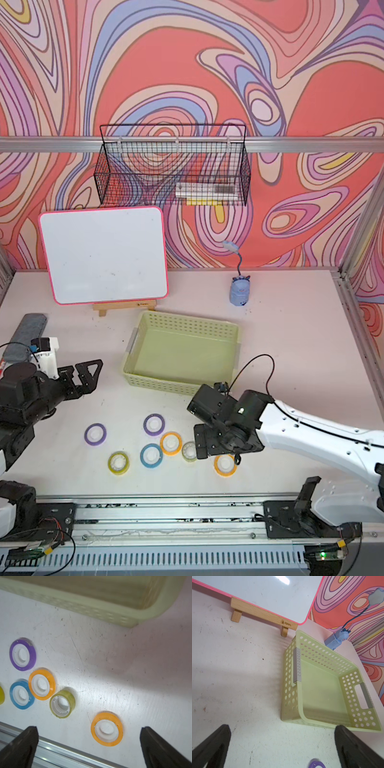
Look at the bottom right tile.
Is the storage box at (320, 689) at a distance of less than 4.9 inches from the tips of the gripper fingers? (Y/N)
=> N.
